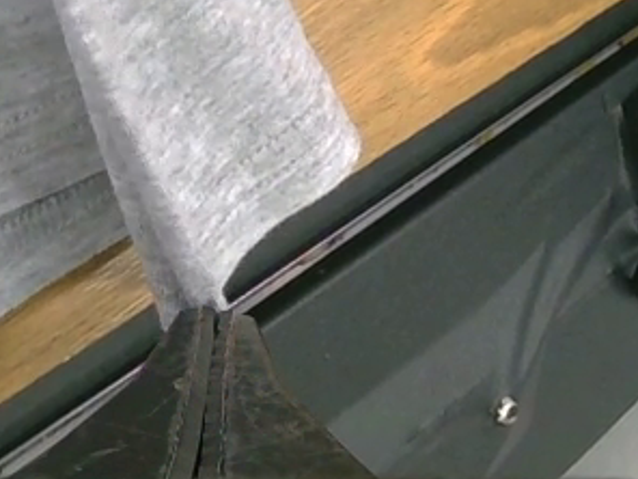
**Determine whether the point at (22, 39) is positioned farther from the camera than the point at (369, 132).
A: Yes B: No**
B

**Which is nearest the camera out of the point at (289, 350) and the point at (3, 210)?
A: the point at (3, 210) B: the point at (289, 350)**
A

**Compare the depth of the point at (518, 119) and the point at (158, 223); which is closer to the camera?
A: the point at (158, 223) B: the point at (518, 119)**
A

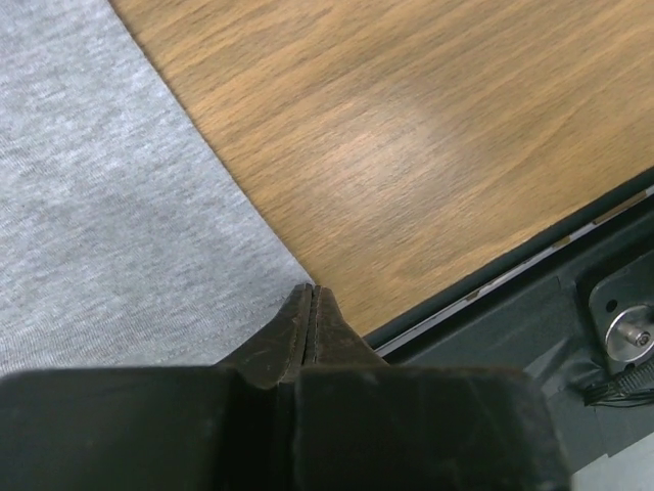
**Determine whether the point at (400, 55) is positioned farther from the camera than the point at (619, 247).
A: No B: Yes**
A

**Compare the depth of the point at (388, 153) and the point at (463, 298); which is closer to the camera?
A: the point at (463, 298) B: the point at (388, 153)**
B

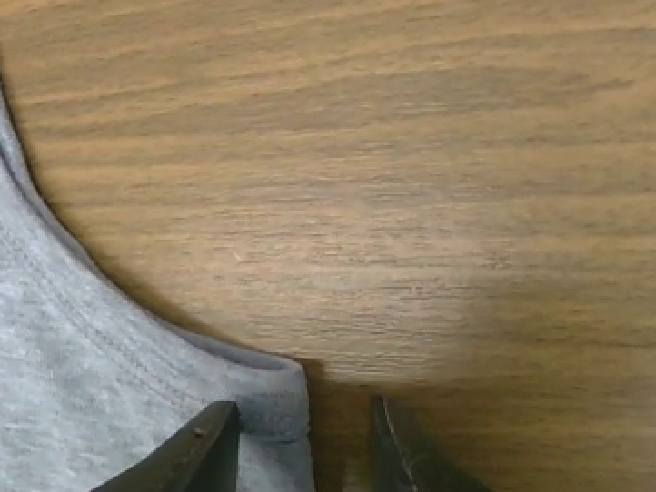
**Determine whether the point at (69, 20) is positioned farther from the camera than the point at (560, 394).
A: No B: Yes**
B

